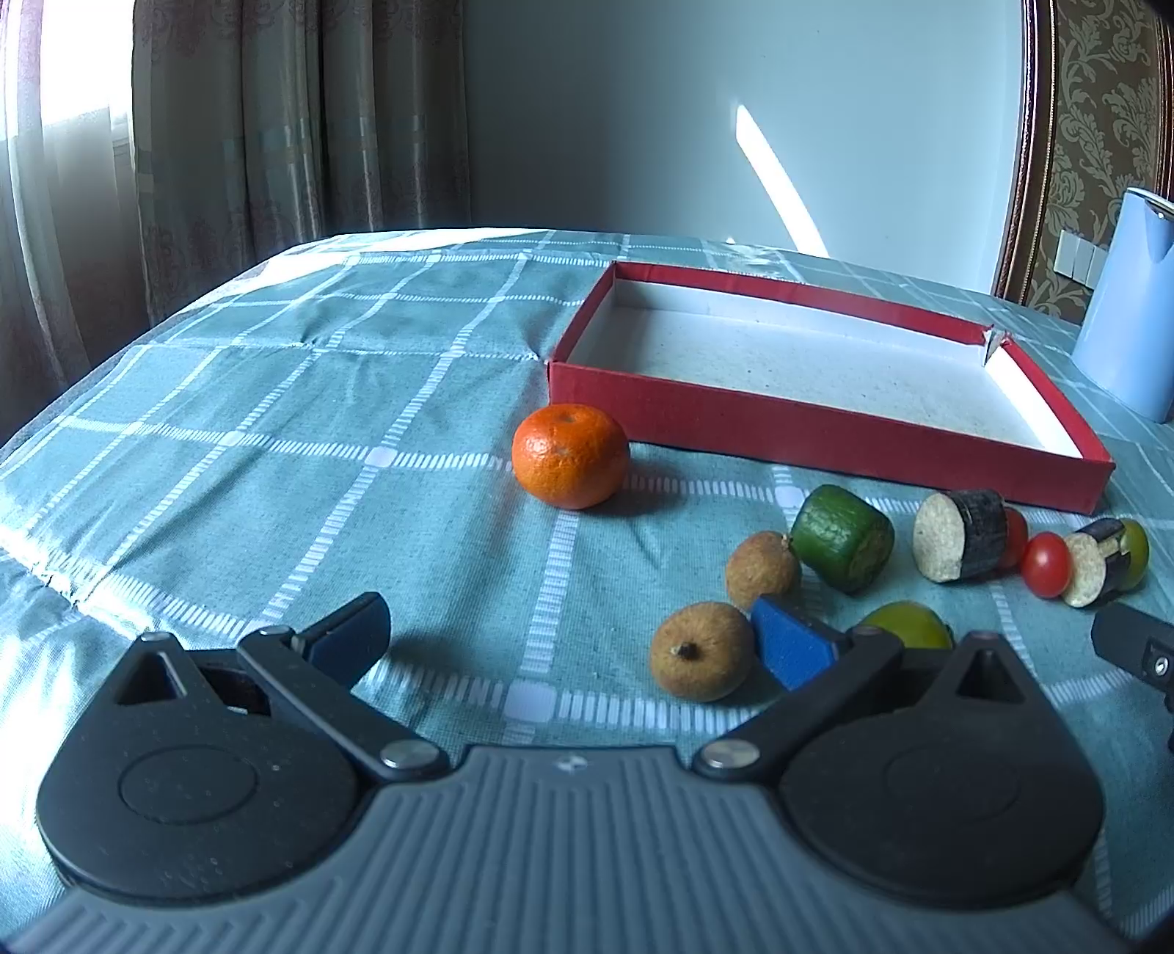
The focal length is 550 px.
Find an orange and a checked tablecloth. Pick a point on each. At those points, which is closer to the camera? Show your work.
Orange: at (569, 453), depth: about 19.4 cm
Checked tablecloth: at (292, 412), depth: about 26.6 cm
Compare the depths: 19.4 < 26.6
Closer to the camera: orange
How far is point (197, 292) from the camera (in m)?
0.723
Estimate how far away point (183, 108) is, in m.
0.544
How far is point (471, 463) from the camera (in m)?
0.229
